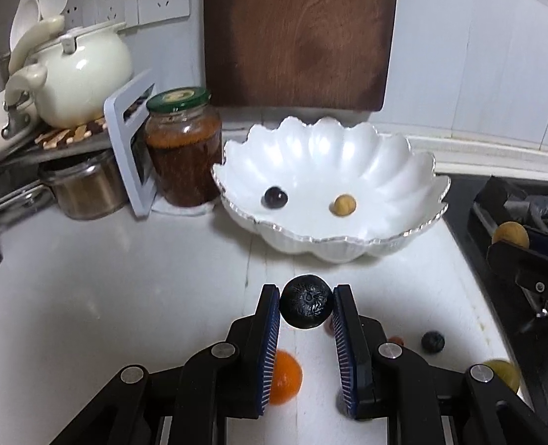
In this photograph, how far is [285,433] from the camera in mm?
191

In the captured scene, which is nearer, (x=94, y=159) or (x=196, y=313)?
(x=196, y=313)

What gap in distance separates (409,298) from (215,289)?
19.8 centimetres

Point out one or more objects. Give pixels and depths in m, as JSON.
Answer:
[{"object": "tan ball", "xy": [342, 205], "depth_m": 0.359}, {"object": "jar", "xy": [183, 147], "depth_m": 0.340}, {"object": "black berry", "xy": [307, 301], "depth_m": 0.116}, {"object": "counter", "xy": [62, 300], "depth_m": 0.287}, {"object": "bowl", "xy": [334, 177], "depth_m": 0.441}, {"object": "tan fruit", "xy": [511, 234], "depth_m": 0.125}]

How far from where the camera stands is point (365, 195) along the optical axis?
15.93 inches

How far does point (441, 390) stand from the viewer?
0.190ft

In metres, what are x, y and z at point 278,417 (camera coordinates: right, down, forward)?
(0.000, 0.151, 0.202)

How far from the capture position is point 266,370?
78 mm

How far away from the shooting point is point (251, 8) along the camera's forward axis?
34.0cm

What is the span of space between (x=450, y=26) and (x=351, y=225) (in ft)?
1.188

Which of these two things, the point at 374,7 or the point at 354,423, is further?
the point at 374,7

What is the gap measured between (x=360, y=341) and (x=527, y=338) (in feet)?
0.924

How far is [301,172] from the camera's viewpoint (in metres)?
0.445

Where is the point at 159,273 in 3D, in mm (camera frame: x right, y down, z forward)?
(-128, 57, 321)

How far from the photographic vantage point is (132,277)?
31.5 cm

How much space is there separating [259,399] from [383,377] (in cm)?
3.2

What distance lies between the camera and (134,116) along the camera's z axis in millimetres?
342

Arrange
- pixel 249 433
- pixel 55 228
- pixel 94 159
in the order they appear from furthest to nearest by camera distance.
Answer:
pixel 55 228
pixel 94 159
pixel 249 433
